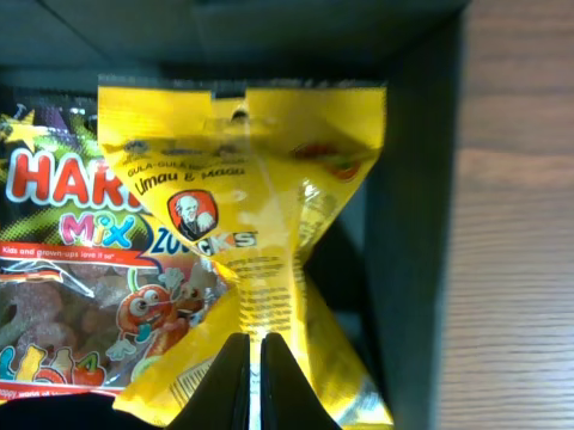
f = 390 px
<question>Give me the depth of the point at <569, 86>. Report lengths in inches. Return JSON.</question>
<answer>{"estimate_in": 8.1}</answer>
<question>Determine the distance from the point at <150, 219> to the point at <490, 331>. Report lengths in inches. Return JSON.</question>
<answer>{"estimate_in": 7.6}</answer>
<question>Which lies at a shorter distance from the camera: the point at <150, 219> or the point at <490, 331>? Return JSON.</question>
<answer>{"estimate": "point at <150, 219>"}</answer>
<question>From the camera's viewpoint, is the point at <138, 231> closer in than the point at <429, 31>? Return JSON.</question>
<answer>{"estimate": false}</answer>
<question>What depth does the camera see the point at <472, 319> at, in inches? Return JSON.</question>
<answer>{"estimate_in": 8.7}</answer>
